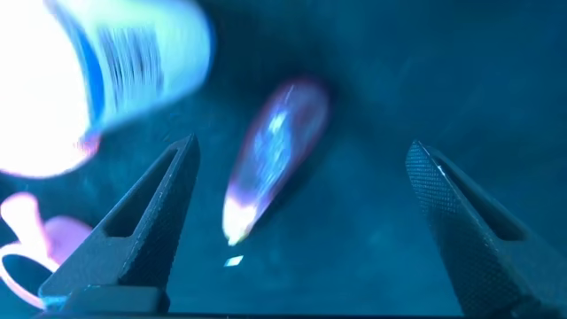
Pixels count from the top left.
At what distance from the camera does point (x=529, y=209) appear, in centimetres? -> 19.7 cm.
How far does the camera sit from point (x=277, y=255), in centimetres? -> 27.8 cm.
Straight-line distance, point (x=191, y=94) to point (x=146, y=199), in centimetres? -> 14.1 cm.
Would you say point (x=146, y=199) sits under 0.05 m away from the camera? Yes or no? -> No.
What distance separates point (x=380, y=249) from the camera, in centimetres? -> 24.5 cm.
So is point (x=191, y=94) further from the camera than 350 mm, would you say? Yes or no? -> No.
